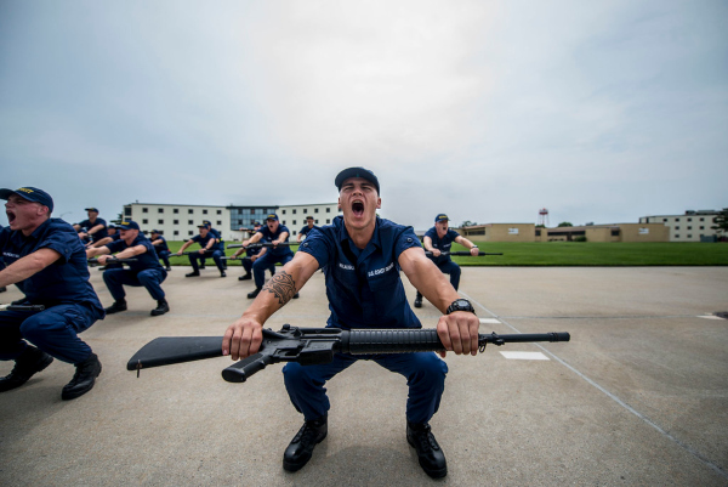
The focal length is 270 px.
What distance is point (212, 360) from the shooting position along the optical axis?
3186mm

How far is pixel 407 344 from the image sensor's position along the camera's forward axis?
54.6 inches

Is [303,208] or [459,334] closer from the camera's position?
[459,334]

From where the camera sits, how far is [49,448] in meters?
1.80

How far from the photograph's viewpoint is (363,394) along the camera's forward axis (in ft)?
8.00

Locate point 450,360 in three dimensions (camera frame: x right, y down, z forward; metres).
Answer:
(0.99, 1.33, 3.08)

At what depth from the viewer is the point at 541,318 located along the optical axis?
4531 millimetres

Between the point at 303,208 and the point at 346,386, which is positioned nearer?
the point at 346,386

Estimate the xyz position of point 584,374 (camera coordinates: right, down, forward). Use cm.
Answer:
(222, 132, 272)

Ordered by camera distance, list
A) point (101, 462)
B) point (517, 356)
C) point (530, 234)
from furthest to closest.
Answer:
point (530, 234)
point (517, 356)
point (101, 462)

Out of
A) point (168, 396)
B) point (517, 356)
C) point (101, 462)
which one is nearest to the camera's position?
point (101, 462)

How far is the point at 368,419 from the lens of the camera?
211 centimetres

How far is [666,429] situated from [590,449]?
0.71 m

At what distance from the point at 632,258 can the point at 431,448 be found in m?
18.7

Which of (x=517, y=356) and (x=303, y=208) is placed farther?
(x=303, y=208)

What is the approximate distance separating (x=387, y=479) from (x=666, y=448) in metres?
1.85

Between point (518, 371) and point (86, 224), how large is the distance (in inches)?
502

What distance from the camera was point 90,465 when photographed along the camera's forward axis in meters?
1.68

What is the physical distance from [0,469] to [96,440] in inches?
16.6

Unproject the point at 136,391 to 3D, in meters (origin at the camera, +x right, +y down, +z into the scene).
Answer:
(-2.09, 1.36, 2.48)

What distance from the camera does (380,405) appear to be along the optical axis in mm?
2289

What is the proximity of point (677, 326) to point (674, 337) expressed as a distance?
68 cm

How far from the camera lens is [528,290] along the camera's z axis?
6648 mm
